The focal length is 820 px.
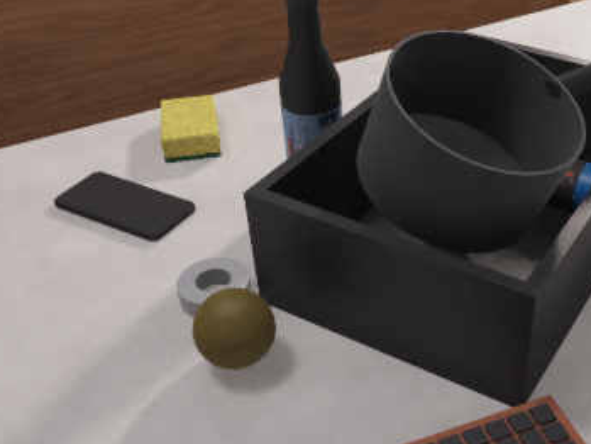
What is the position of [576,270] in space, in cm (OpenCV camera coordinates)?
(22.7, 3.9, 63.7)

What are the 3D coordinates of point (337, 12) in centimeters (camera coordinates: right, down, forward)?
(7.2, -34.2, 134.8)

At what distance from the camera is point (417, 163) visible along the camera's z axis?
1.977ft

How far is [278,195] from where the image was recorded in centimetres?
68.0

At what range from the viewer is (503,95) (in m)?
0.717

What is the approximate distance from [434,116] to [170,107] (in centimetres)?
37.5

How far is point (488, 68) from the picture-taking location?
0.708 m

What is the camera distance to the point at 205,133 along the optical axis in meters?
0.950

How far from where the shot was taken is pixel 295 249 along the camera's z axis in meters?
0.686

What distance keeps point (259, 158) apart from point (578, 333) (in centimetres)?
42.9

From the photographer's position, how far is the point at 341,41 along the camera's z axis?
1.379 meters

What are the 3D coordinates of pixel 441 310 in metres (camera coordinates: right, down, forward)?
(0.112, 0.068, 0.618)

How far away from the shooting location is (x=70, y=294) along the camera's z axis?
792mm

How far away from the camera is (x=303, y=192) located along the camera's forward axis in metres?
0.738
